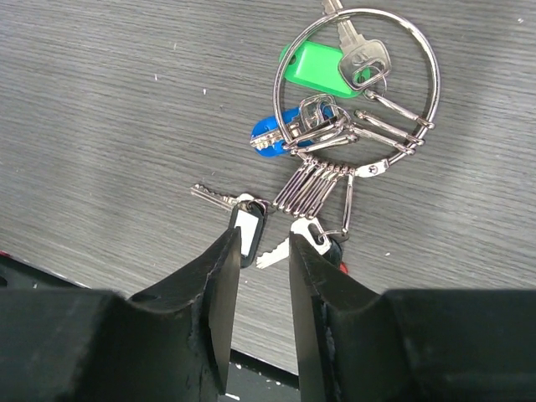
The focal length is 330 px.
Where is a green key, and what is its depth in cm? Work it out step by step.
Position in the image: (313, 67)
Opposite edges: (320, 90), (333, 48)
Size in pixels = √((333 - 320)² + (90 - 48)²) = 44 px
Real size ≈ 2.2 cm
Distance = focal length × real size / size in pixels = 330 × 2.2 / 44 = 16.5 cm
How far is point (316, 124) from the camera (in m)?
0.178
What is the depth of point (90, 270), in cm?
26.1
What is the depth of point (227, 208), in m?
0.209
